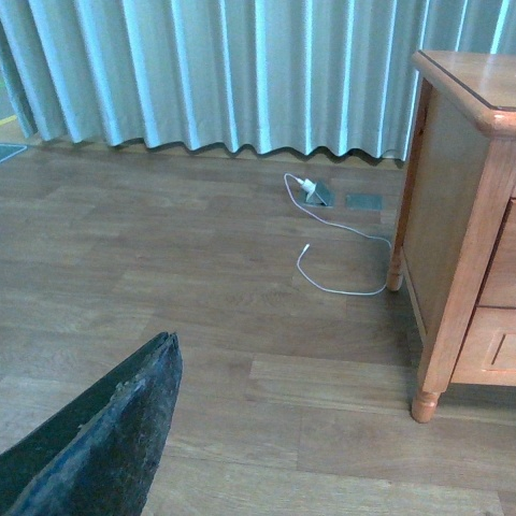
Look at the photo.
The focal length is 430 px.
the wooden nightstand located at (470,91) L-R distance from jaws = 16.7cm to the right
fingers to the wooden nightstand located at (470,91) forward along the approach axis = 41.5cm
